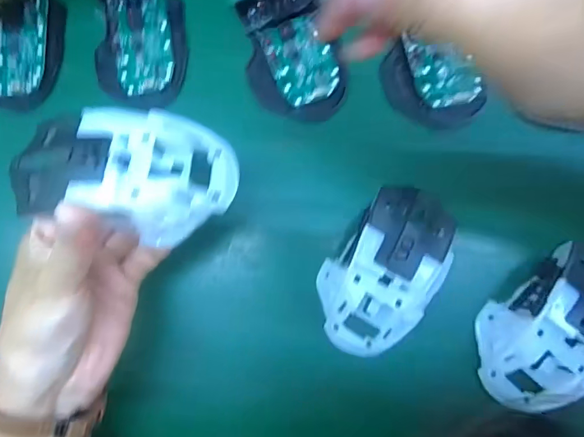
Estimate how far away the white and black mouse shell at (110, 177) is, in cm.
20.0
